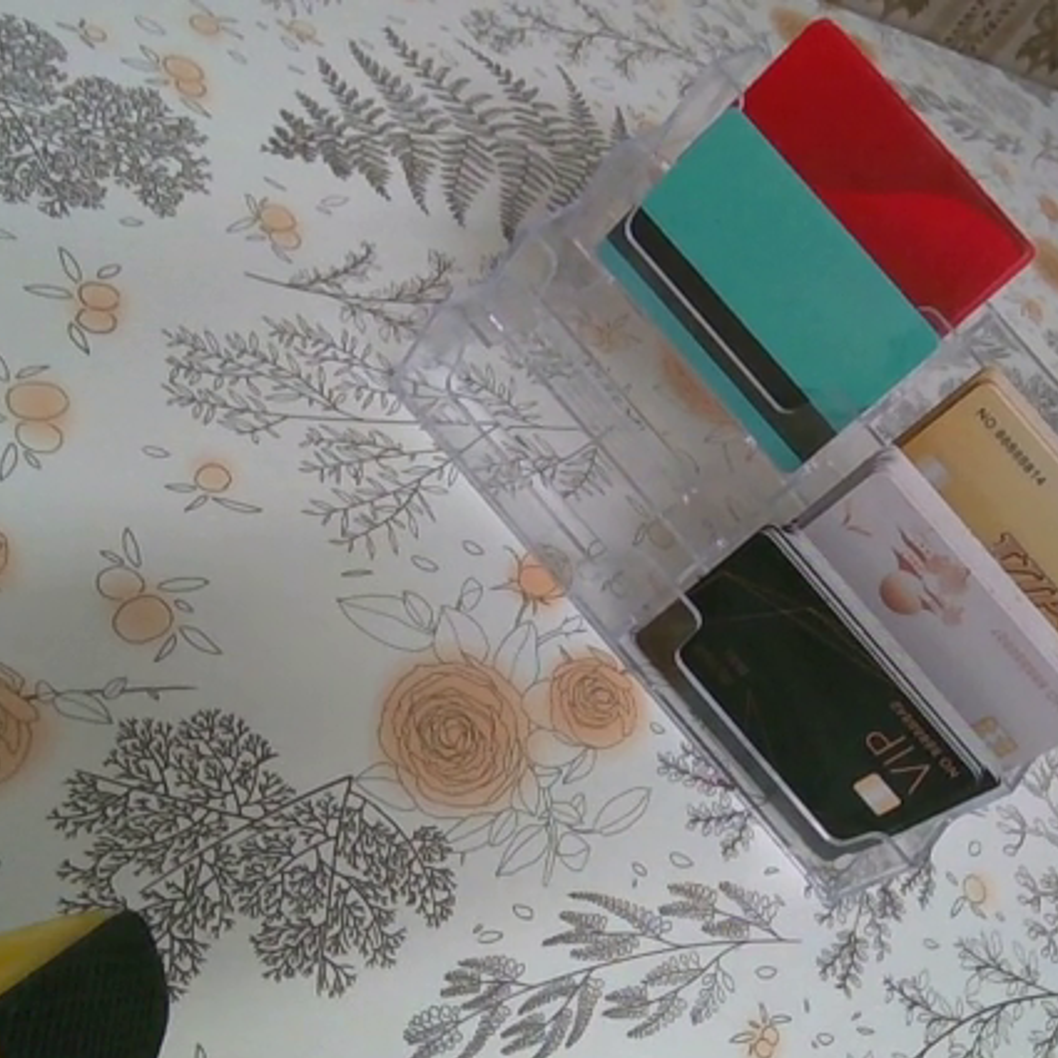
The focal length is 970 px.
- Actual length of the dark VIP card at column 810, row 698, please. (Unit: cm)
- approx. 8.6 cm
